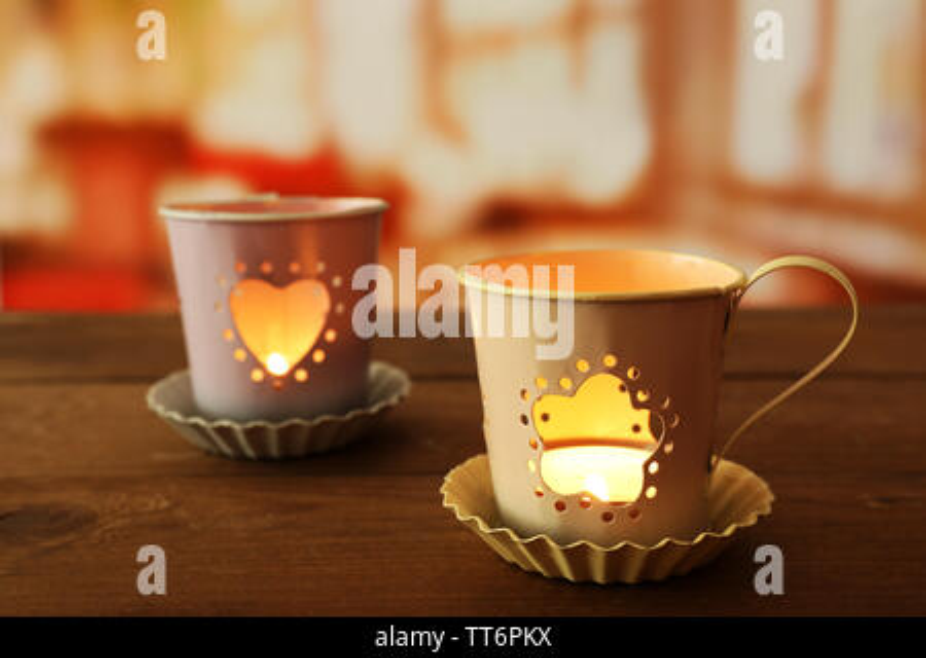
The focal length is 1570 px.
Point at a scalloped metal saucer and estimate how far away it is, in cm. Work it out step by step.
Pixel: (622, 558)
Endpoints: (445, 504), (770, 513)
Size in the image = sqrt((770 - 445)^2 + (513 - 504)^2) = 325 px
Real size: about 7.8 cm
Distance from the camera = focal length * real size / size in the image = 1570 * 7.8 / 325 = 37.7 cm
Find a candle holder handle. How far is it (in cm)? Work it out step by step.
Pixel: (815, 369)
Endpoints: (713, 469), (826, 262)
Size in the image = sqrt((826 - 713)^2 + (469 - 262)^2) = 236 px
Real size: about 5.7 cm
Distance from the camera = focal length * real size / size in the image = 1570 * 5.7 / 236 = 37.9 cm
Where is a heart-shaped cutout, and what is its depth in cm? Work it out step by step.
Pixel: (278, 319)
Endpoints: (233, 319), (326, 319)
Size in the image = 326 - 233 = 93 px
Real size: about 2.8 cm
Distance from the camera = focal length * real size / size in the image = 1570 * 2.8 / 93 = 47.3 cm
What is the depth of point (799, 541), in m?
0.40
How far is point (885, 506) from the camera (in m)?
0.42
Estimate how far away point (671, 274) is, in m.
0.41
